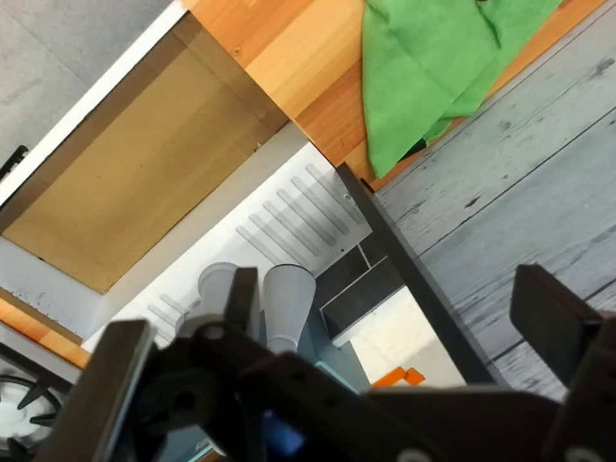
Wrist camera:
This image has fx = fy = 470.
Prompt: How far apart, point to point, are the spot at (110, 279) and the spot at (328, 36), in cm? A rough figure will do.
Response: Roughly 38 cm.

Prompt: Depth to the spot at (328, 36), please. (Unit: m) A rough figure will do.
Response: It's 0.39 m away.

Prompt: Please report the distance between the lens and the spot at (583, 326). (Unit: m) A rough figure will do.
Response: Its depth is about 0.12 m.

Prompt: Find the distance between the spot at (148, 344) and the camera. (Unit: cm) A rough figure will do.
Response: Depth: 11 cm.

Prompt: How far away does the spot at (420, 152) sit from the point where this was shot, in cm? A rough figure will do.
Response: The depth is 45 cm.

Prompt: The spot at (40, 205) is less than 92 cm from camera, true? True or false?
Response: true

